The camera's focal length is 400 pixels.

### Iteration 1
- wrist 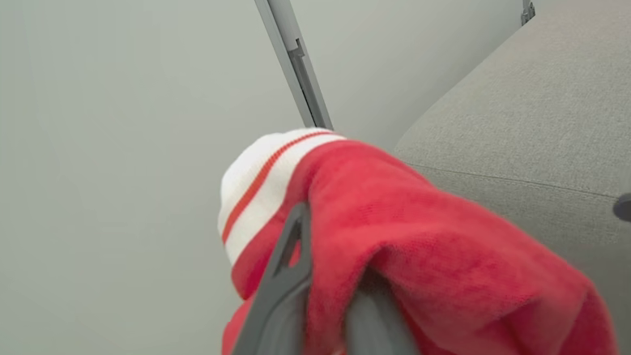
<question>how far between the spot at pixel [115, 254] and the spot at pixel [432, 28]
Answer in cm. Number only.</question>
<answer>92.1</answer>
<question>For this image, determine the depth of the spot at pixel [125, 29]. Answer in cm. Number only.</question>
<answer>55.6</answer>
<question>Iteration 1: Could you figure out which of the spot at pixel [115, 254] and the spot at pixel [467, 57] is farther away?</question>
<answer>spot at pixel [467, 57]</answer>
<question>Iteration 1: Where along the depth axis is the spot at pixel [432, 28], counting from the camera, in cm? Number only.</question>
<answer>105.6</answer>

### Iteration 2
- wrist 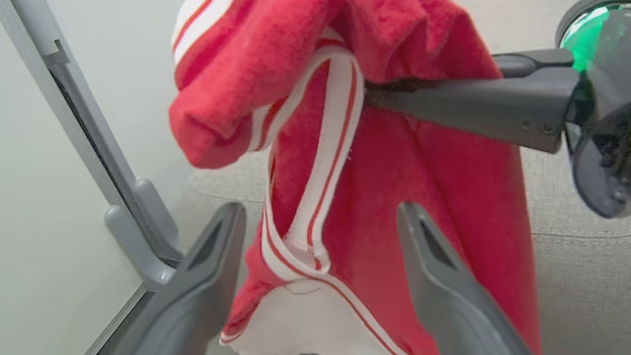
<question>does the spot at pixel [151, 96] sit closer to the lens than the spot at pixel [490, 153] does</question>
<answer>no</answer>
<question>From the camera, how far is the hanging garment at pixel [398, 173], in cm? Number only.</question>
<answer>16.7</answer>
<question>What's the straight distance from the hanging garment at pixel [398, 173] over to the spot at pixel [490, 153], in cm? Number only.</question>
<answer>3.7</answer>

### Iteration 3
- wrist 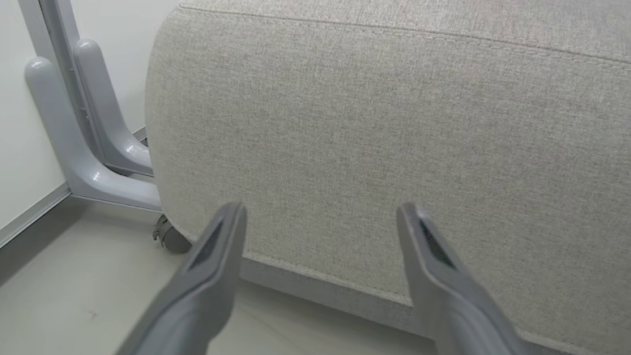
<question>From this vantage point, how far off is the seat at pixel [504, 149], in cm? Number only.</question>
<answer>24.2</answer>
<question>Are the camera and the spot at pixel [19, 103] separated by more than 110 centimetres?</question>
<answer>no</answer>
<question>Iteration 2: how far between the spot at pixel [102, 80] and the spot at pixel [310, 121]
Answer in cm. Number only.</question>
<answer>63.3</answer>
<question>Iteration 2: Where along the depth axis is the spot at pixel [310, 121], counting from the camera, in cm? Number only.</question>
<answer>14.6</answer>

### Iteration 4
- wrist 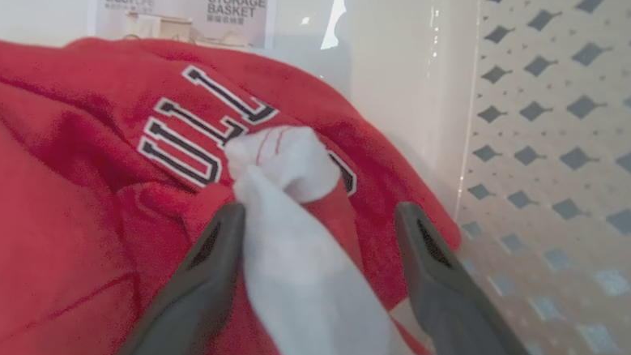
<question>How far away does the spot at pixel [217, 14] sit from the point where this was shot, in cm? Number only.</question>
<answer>13.3</answer>
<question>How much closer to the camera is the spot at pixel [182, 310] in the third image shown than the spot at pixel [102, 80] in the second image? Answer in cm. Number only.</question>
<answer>58.3</answer>
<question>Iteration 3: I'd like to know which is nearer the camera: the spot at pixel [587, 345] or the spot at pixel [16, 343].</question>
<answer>spot at pixel [587, 345]</answer>
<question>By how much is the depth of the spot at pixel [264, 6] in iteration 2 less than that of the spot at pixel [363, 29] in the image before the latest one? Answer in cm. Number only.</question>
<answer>15.2</answer>
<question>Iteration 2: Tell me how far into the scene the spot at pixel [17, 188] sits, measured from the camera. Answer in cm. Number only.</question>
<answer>54.3</answer>
